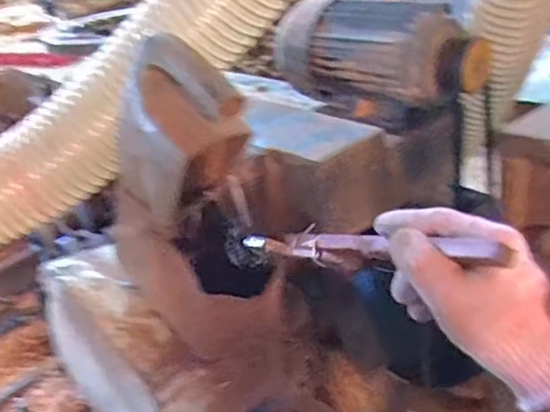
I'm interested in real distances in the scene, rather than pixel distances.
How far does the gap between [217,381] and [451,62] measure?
54.8 centimetres

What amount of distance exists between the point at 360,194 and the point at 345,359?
0.39m

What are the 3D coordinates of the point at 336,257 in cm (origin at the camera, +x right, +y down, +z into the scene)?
(5.2, 4.3, 47.7)

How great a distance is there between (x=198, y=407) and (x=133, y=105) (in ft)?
1.13

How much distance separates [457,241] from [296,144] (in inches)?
17.70

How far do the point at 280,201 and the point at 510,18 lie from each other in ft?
1.46

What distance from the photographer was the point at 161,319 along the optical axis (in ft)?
2.30

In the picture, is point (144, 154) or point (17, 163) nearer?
point (144, 154)

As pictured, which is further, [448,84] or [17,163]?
[448,84]

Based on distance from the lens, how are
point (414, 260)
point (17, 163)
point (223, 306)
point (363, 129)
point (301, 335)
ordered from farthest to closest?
point (301, 335)
point (363, 129)
point (17, 163)
point (223, 306)
point (414, 260)

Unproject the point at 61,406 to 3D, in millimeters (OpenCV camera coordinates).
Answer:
(-317, 299, 863)

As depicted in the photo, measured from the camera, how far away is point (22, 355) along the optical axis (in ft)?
3.32

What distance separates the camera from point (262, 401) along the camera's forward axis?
770mm

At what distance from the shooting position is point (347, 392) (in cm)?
106.0

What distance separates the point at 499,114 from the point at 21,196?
2.537ft

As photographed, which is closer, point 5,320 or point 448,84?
point 448,84

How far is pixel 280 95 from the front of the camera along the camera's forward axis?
1335mm

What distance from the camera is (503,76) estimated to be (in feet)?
3.04

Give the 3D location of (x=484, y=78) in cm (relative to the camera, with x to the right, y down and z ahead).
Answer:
(32.4, -19.7, 86.9)

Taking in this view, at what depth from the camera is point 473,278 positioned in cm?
34.1

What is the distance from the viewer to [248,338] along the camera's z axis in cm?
68.0

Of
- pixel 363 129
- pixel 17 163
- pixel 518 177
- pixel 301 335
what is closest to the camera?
pixel 518 177

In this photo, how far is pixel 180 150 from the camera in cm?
59.1
